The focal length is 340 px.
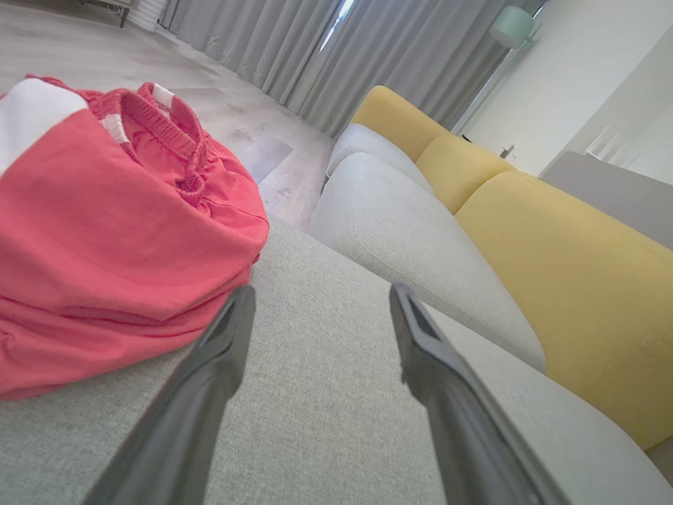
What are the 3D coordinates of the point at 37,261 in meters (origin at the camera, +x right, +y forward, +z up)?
(-0.126, 0.136, -0.004)

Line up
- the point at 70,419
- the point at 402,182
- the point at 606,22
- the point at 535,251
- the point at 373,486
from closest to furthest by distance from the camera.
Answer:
the point at 70,419, the point at 373,486, the point at 535,251, the point at 402,182, the point at 606,22

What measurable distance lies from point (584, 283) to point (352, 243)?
621 mm

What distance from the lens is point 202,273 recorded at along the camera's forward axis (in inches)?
7.77

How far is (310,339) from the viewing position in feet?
0.91

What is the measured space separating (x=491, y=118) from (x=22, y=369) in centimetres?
318.4

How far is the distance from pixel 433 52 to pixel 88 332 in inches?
148.97

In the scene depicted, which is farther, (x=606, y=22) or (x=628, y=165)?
(x=606, y=22)

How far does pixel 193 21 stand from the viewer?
10.368 ft

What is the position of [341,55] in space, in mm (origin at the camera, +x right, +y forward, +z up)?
(48, 3291, 1850)

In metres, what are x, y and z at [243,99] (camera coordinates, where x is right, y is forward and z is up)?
(-0.712, 2.639, 1.168)

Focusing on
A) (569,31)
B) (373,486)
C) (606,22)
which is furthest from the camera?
(569,31)

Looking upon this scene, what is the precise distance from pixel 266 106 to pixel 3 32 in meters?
1.84

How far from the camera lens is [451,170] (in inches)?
79.22

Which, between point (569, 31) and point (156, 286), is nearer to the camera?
point (156, 286)

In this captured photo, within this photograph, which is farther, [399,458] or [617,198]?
[617,198]

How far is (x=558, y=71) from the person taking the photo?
2239 mm

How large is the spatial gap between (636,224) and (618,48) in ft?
3.93

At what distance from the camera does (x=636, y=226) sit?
1.20 meters

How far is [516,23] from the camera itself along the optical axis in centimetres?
268.4

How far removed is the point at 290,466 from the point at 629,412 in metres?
0.89

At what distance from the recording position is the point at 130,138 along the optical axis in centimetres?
23.0

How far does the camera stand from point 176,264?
0.19 meters
